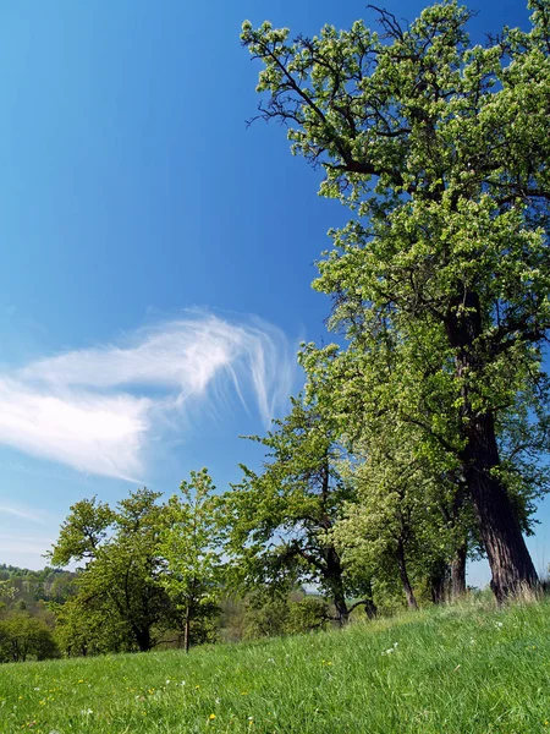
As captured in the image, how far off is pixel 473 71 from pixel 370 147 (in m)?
3.40

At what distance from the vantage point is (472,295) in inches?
497

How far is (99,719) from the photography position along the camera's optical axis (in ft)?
16.4

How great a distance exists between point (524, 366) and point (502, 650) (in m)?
9.79

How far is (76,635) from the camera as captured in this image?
137 feet

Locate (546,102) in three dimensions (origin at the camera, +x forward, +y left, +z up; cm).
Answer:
(1122, -711, 692)

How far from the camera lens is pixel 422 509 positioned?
24.2 metres

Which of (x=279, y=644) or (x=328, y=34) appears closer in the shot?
(x=279, y=644)

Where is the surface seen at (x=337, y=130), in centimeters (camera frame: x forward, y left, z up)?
(1455, -213, 802)

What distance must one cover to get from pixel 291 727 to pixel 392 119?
16620mm

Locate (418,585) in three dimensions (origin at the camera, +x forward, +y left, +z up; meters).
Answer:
(44.16, -14.78, -22.46)

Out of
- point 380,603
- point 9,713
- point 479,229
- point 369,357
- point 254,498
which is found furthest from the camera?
point 380,603

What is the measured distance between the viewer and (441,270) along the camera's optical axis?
10914mm

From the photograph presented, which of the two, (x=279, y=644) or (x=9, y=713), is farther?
(x=279, y=644)

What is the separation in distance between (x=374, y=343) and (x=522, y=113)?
704cm

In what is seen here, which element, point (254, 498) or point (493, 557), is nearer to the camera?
point (493, 557)

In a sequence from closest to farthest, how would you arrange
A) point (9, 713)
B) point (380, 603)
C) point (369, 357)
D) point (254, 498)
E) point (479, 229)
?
point (9, 713) < point (479, 229) < point (369, 357) < point (254, 498) < point (380, 603)

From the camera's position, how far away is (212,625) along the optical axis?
43875 mm

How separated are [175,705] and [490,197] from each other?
12.7m

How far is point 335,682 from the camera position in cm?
461

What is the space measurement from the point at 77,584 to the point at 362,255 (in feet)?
138

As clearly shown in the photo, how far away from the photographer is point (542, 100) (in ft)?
36.2

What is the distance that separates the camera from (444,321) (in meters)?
12.9
